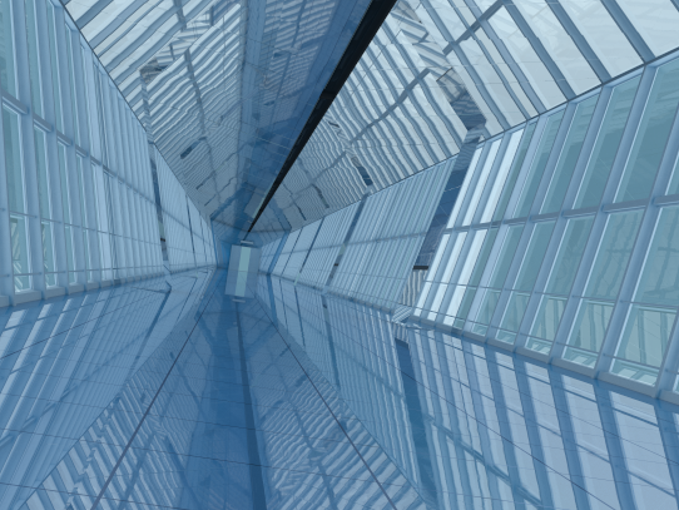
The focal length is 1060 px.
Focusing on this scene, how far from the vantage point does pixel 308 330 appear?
1582 cm

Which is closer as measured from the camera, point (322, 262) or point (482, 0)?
point (482, 0)

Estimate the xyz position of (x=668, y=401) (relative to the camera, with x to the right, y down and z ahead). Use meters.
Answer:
(3.37, 1.38, 12.20)

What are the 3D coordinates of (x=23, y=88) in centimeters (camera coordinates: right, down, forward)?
(-412, -206, 1377)

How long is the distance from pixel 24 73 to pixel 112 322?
13.4ft

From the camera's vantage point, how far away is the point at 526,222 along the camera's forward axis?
67.2 ft

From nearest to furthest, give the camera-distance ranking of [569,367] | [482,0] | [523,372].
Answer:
[482,0] < [523,372] < [569,367]

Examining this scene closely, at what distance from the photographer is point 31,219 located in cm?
1379

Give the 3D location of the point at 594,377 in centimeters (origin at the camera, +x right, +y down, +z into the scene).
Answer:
(312, 138, 1442)

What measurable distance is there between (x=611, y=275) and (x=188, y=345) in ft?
77.9

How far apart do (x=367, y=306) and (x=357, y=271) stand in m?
6.42

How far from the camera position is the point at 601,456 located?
6.74 metres

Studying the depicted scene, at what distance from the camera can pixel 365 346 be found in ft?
45.8

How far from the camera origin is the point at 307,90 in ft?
59.2

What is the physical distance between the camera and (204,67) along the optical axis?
19.1 metres

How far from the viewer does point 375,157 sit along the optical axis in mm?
30510

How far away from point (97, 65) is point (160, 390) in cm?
1808

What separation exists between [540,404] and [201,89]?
13995 millimetres

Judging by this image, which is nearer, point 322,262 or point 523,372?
point 523,372

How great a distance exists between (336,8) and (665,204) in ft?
17.1

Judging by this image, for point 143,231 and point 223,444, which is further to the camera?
point 143,231

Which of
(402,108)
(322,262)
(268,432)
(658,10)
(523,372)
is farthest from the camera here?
(322,262)

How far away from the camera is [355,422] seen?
21.5ft
